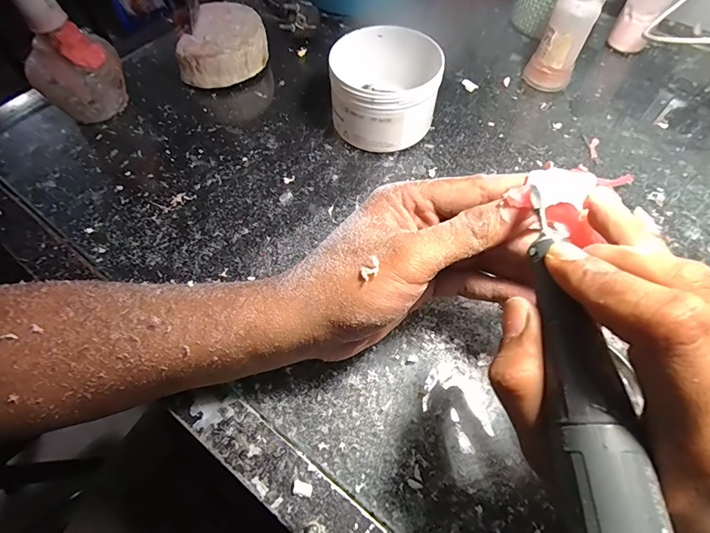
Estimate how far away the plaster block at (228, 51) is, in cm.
40.6
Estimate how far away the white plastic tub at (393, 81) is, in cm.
35.0
